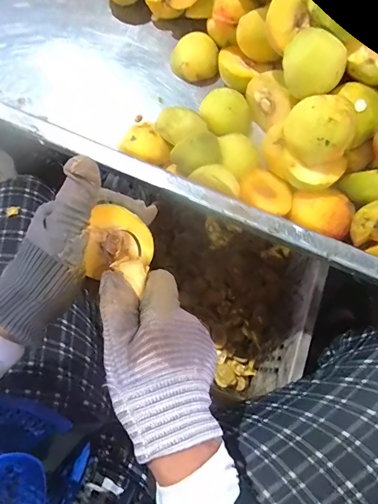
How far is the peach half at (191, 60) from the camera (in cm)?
45.5
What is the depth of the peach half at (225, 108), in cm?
42.4
